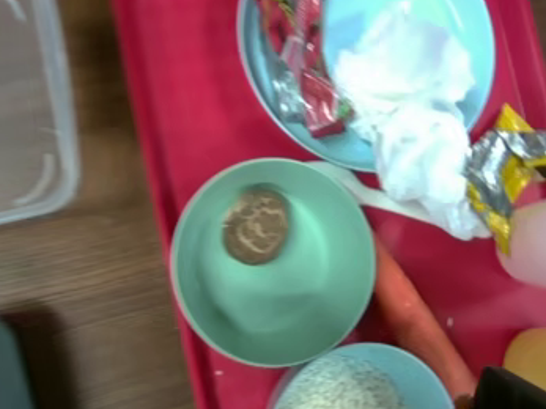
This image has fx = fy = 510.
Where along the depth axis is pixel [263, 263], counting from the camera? About 32.2 cm
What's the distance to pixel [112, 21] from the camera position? About 33.1 cm
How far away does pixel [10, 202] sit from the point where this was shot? About 30.3 cm
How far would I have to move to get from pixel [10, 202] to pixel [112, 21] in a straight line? About 13.5 cm
